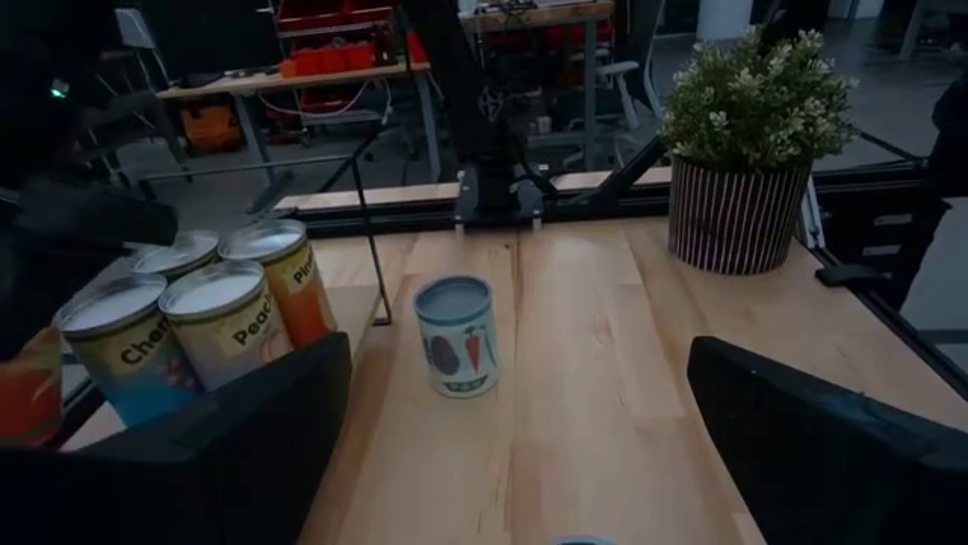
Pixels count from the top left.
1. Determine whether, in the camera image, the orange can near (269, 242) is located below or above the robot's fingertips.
Above
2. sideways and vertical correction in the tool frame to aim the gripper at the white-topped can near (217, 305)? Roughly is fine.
181 mm to the left, then 66 mm down
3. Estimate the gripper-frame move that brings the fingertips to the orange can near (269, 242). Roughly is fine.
179 mm to the left, then 49 mm down, then 266 mm forward
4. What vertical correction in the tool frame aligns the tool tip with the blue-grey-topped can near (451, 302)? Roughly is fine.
102 mm down
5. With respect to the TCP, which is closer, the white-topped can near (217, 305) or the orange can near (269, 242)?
The white-topped can
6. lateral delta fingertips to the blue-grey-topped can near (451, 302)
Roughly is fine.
41 mm to the left
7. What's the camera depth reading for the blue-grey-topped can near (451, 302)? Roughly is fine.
~404 mm
